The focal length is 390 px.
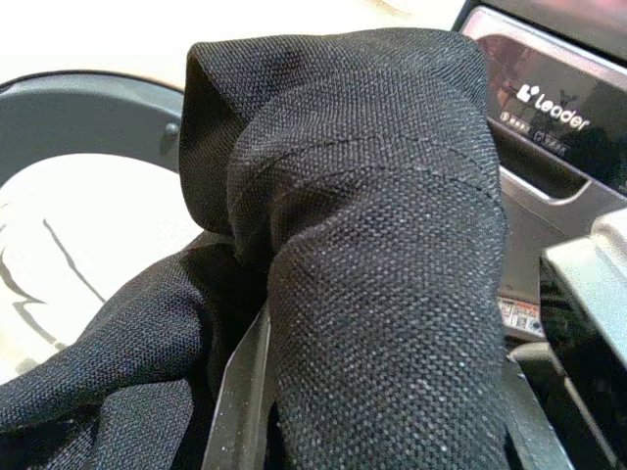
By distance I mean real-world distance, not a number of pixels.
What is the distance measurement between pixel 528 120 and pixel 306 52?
0.27 metres

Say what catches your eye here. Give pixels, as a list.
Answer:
- black cloth [372, 244]

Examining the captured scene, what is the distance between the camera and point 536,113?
281 millimetres

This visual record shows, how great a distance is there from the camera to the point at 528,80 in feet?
0.92

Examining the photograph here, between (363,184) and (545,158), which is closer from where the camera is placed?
(363,184)

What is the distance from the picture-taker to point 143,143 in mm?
288

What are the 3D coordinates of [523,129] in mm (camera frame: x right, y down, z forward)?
(161, -84, 288)

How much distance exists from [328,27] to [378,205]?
313 millimetres

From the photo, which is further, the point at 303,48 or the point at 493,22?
the point at 493,22

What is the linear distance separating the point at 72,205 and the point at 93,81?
0.10 metres

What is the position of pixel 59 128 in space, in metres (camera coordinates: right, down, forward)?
(-0.188, -0.083, 0.283)

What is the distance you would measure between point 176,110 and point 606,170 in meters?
0.31

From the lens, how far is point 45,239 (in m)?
0.31

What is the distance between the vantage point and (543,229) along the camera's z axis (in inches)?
11.56

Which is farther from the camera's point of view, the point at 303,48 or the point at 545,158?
the point at 545,158

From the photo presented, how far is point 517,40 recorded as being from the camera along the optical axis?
28.0cm

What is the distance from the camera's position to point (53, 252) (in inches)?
12.40

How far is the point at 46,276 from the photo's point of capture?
321 mm
